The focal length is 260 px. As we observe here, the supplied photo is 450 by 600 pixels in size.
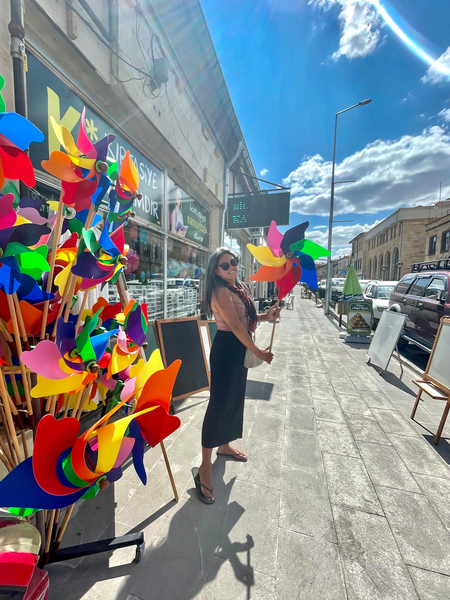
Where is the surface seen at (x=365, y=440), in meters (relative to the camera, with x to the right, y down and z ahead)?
(1.41, 1.41, 2.57)

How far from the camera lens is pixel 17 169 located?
916mm

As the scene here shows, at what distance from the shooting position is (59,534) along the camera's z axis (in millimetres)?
1338

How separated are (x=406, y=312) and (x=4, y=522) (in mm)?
7492

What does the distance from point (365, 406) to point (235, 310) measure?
261cm

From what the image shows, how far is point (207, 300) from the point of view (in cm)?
195

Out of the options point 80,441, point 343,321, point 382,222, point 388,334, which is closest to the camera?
point 80,441

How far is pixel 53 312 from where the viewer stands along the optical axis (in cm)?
118

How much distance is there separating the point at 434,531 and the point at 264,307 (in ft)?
33.0

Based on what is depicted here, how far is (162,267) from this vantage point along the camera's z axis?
15.5 ft

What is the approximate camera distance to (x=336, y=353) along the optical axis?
5.83 m

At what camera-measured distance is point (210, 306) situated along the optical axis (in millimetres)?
1922

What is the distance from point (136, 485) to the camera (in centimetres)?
195

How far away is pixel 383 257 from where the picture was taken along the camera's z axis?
46281mm

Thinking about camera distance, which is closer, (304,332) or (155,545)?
(155,545)

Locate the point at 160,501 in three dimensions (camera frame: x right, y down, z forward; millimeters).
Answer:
(-458, 1420, 1803)

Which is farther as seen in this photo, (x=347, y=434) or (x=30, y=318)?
(x=347, y=434)

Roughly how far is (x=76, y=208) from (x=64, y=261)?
308 mm

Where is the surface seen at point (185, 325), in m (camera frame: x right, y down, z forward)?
(-0.52, 0.34, 3.39)

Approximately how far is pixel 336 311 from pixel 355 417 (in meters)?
11.0

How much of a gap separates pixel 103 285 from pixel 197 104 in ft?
15.9

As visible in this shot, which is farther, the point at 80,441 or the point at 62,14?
the point at 62,14

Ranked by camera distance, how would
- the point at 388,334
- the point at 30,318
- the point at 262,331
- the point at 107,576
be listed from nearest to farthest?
the point at 30,318
the point at 107,576
the point at 388,334
the point at 262,331
